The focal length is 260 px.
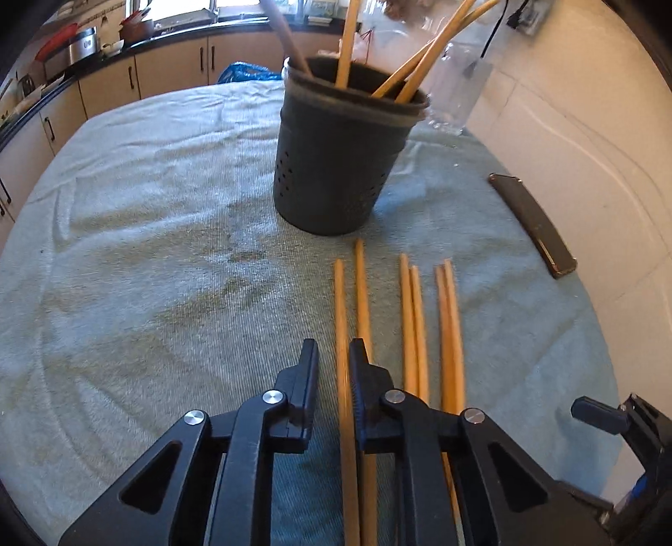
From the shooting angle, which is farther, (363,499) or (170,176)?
(170,176)

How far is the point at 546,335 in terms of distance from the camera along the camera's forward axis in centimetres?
16.9

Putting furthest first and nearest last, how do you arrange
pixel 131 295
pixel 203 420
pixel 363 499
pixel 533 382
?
pixel 533 382 → pixel 131 295 → pixel 363 499 → pixel 203 420

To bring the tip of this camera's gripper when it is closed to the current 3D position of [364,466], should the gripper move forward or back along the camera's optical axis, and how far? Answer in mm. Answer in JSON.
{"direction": "back", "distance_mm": 29}

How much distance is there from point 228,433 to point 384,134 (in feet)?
0.45

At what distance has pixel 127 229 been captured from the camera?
14.2cm

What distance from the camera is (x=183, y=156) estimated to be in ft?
0.63

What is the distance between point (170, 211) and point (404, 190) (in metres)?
0.20

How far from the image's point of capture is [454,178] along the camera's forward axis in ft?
0.84

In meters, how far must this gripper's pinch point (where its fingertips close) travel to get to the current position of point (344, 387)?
0.02

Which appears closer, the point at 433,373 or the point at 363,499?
the point at 363,499

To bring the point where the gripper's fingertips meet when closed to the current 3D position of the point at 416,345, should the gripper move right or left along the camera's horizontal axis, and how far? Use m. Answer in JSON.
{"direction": "right", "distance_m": 0.048}

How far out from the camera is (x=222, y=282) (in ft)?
0.46

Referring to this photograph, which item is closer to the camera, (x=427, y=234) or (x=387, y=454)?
(x=387, y=454)

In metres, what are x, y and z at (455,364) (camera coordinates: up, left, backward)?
(-0.050, -0.072, -0.136)

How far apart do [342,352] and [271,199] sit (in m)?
0.12

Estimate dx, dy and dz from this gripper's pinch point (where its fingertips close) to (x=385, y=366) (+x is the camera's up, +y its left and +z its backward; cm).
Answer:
(-1.2, -2.8, -0.3)

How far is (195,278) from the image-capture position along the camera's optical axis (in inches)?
5.40

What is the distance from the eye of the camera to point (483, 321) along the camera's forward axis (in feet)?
0.53

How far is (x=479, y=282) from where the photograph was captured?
0.18m

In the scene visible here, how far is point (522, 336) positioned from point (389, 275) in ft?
0.41

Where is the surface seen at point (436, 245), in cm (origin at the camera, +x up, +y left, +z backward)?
(2.7, -8.0, -19.0)

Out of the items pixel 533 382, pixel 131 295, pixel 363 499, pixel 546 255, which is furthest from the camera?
pixel 546 255

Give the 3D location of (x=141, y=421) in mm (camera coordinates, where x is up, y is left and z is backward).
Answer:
(-72, 98, -89)

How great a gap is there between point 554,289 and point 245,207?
308 mm

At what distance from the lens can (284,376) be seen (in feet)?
0.30

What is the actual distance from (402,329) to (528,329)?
4.88 inches
